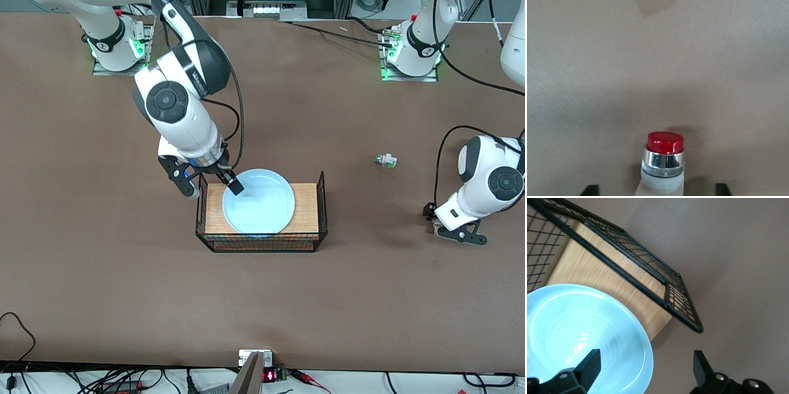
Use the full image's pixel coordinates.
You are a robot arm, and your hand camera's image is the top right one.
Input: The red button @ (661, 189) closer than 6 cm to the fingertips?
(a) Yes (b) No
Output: (a)
